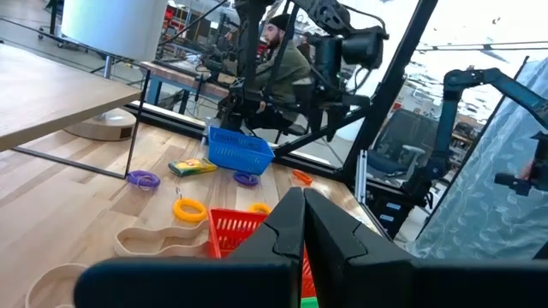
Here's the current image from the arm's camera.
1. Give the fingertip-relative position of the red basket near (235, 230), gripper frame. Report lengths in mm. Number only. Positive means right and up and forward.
(-63, -160, 212)
